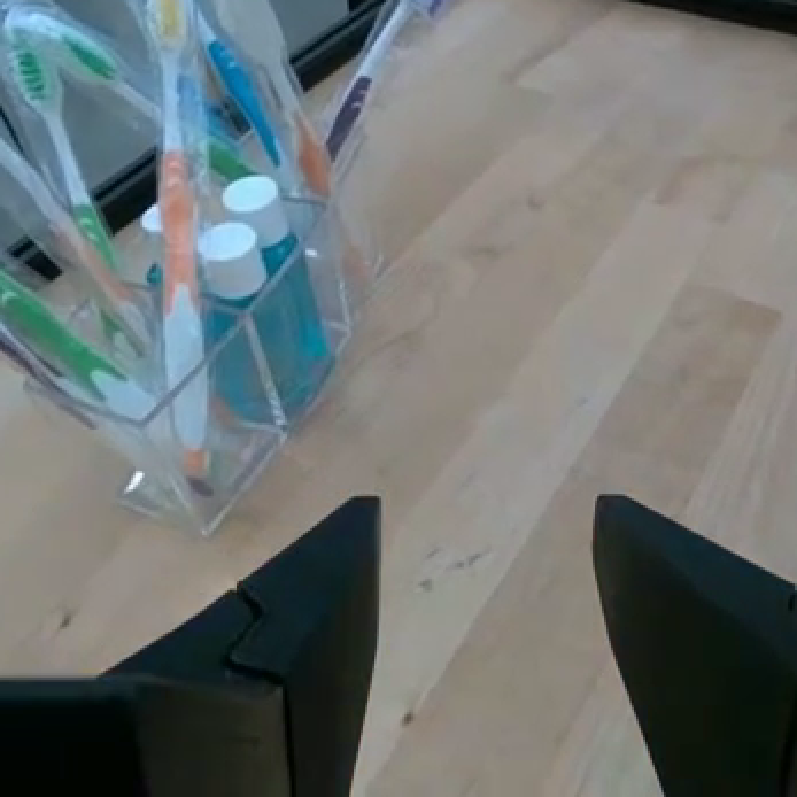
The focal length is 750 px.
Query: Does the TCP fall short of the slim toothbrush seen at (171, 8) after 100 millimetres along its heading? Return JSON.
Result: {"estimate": true}
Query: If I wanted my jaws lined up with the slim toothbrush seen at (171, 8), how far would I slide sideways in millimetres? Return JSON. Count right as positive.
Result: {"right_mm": -95}
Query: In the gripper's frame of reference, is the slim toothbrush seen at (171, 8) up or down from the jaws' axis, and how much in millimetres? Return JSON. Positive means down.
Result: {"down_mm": -93}
